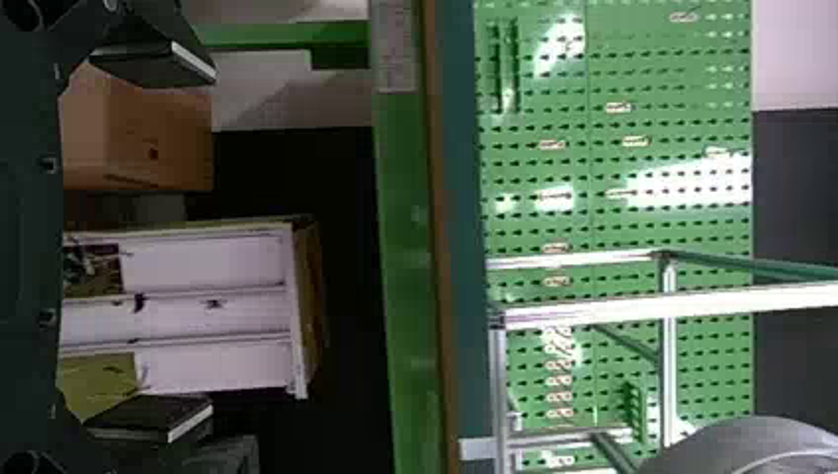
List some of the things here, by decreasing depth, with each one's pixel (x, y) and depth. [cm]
1. green pegboard: [605, 125]; 124.0 cm
2. white drawer cabinet: [234, 305]; 85.3 cm
3. brown cardboard box: [117, 135]; 70.3 cm
4. aluminum profile frame: [817, 285]; 41.2 cm

